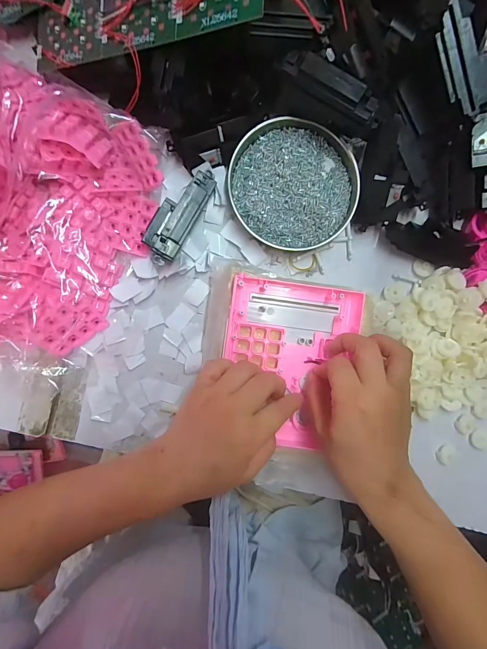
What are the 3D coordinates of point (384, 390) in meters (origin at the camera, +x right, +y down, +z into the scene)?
(0.115, 0.054, 0.254)

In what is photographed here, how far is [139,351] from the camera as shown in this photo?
1.119 feet

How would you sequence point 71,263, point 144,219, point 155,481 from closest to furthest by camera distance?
point 155,481
point 71,263
point 144,219

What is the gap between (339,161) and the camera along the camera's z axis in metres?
0.341

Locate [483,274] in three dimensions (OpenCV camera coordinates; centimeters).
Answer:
(26.3, -5.5, 34.1)

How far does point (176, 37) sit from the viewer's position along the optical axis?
0.254 m

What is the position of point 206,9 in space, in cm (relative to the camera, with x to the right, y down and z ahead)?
(-2.9, -24.6, 24.3)

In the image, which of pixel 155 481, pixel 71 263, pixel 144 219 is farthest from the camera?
pixel 144 219

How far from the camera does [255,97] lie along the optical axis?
0.294 meters

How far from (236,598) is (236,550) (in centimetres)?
3.6

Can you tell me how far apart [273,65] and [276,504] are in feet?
1.598

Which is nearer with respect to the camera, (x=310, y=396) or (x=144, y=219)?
(x=310, y=396)

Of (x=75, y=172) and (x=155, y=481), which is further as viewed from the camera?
(x=75, y=172)

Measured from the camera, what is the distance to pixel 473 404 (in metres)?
0.363

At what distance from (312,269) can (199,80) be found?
219mm

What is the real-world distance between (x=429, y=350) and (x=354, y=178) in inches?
8.11

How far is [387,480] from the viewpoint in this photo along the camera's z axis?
253 millimetres

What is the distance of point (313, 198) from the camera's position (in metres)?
0.330

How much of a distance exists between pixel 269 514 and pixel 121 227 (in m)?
0.382

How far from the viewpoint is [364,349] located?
0.878 ft

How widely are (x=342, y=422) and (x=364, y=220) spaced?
0.214 m

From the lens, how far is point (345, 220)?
1.101 feet

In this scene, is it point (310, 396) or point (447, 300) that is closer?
point (310, 396)
